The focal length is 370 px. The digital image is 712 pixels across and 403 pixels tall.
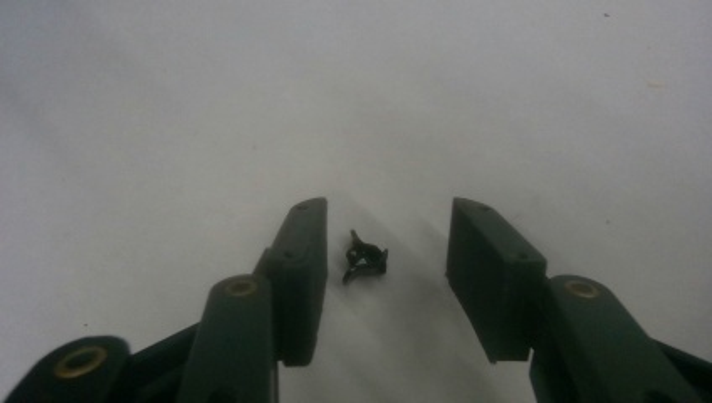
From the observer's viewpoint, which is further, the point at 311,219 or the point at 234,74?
the point at 234,74

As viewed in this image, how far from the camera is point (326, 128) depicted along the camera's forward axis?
0.132 meters

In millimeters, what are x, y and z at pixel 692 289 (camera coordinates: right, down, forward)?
(103, 27, 111)

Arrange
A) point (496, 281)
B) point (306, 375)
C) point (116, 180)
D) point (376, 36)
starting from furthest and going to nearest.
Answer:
1. point (376, 36)
2. point (116, 180)
3. point (306, 375)
4. point (496, 281)

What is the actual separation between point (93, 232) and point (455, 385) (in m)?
0.123

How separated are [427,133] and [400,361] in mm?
76

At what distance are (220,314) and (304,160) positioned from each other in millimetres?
75

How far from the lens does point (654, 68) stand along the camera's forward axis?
0.140 meters

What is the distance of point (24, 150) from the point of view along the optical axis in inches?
5.12

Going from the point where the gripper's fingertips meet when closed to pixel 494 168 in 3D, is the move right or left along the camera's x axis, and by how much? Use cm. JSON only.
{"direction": "right", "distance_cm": 3.9}

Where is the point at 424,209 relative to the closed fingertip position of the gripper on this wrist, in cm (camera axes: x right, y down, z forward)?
(1.4, -0.4, 0.9)

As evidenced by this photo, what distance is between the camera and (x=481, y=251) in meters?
0.077

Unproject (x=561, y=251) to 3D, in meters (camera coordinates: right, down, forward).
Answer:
(0.066, 0.016, 0.115)

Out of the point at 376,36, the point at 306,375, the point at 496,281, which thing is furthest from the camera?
the point at 376,36

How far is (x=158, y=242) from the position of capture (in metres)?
0.118

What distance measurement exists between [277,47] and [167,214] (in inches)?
3.02

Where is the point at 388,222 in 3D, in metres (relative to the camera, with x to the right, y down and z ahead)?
(0.011, 0.007, 0.119)

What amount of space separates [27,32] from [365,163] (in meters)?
0.150

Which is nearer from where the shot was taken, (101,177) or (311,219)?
(311,219)

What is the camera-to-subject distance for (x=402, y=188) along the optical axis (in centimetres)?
12.3

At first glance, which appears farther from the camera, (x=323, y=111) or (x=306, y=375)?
(x=323, y=111)

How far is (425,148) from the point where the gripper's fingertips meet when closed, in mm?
34

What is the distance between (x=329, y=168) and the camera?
0.126 m

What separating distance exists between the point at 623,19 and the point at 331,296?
16.1 centimetres

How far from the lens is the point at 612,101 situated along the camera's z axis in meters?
0.135

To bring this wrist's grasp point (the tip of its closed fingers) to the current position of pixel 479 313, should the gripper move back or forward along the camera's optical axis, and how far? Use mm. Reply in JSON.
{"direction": "back", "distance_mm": 35}

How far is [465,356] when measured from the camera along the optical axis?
10.5 cm
